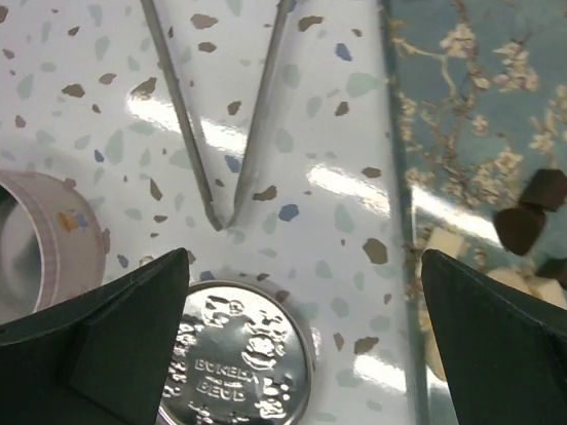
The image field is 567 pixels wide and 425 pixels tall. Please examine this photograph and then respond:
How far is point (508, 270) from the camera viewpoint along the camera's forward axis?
0.861 feet

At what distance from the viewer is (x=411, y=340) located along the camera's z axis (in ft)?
0.960

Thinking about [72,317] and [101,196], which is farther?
[101,196]

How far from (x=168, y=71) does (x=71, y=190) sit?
0.120 metres

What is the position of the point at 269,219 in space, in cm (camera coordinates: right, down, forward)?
(-1.0, 0.5, 30.7)

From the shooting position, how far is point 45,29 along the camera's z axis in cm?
33.3

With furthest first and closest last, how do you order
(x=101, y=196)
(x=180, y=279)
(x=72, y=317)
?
(x=101, y=196) > (x=180, y=279) > (x=72, y=317)

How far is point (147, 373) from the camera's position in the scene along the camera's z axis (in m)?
0.114

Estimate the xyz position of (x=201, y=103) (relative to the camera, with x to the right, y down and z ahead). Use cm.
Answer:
(-6.2, -8.4, 31.4)

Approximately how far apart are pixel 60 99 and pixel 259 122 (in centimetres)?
16.4

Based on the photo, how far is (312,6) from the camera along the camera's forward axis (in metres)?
0.301

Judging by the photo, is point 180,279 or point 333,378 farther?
point 333,378

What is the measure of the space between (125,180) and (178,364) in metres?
0.149

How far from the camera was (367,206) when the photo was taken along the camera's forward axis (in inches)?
11.68

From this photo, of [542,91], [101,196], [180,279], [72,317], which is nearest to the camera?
[72,317]

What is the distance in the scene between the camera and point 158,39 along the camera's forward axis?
1.031ft

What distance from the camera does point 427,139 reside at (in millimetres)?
285

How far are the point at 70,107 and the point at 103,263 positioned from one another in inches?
5.01

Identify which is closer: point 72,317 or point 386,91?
point 72,317

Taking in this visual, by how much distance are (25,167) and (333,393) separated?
0.302 m

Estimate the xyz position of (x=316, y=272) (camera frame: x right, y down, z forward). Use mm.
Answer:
(25, 45, 302)

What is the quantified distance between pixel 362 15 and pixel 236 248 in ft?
0.652

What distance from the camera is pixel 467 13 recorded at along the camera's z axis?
280 millimetres
